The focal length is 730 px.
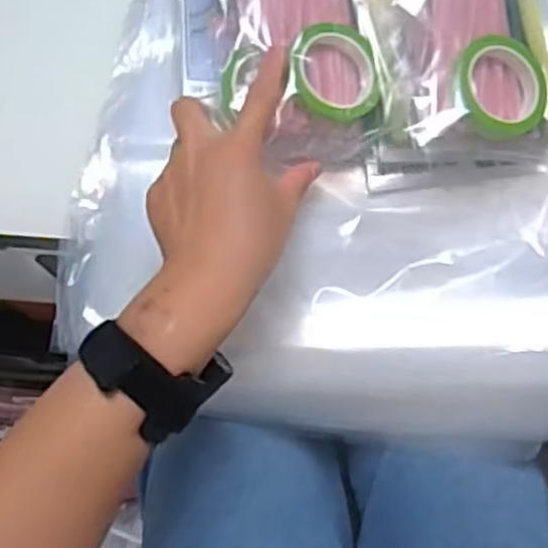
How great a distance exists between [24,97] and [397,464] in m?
0.647

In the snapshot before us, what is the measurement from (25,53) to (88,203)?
1.454 ft

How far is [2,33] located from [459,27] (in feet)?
1.991

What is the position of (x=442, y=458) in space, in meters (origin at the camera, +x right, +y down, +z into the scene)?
(0.109, 0.117, 0.469)

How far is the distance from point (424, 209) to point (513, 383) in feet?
0.417

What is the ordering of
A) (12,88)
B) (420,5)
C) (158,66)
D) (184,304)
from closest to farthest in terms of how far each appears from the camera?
(184,304) < (420,5) < (158,66) < (12,88)

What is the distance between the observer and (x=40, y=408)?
35.9 cm

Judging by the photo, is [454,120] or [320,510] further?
[320,510]

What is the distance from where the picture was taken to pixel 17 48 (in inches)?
33.74

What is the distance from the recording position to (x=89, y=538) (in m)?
0.354

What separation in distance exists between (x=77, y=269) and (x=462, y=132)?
10.22 inches

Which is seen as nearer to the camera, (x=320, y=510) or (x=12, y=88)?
(x=320, y=510)

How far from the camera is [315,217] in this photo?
47.3cm

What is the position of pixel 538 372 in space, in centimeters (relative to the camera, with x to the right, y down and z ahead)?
(17.1, 6.3, 46.2)

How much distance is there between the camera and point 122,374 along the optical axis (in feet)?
1.144

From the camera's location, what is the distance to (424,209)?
47.1cm

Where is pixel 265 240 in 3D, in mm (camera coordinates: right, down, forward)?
(-3, -18, 385)

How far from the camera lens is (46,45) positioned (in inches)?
34.86

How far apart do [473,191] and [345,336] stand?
0.415 feet

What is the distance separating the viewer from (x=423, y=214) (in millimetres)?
472

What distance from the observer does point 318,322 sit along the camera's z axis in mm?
483

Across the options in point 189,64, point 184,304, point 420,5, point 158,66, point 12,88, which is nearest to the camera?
point 184,304
